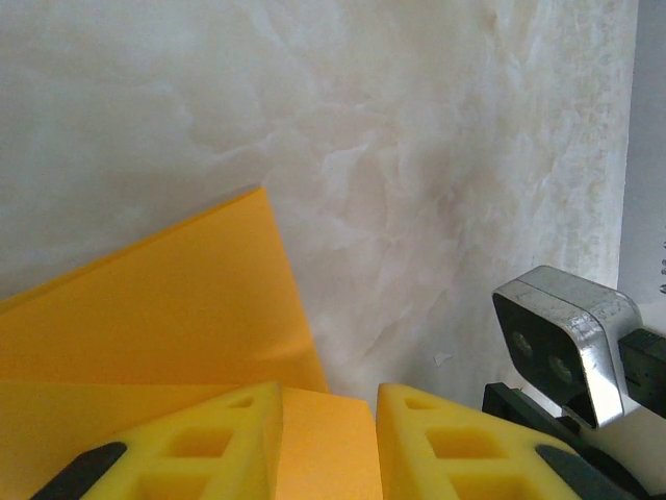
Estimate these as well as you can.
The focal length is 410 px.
Need the farther of the surface at <279, 26> and the surface at <618, 89> from the camera. the surface at <618, 89>
Need the farther of the surface at <198, 254> and the surface at <362, 111> from the camera. the surface at <362, 111>
Need the farther of the surface at <630, 336> and the surface at <618, 476> from the camera. the surface at <618, 476>
Could you work out the distance between the surface at <466, 285> and the surface at <198, 254> (metres)? A rough figure will do. 0.14 meters
How far away from the viewer does the surface at <466, 285> sit (metres)? A rough figure will do. 0.19 meters
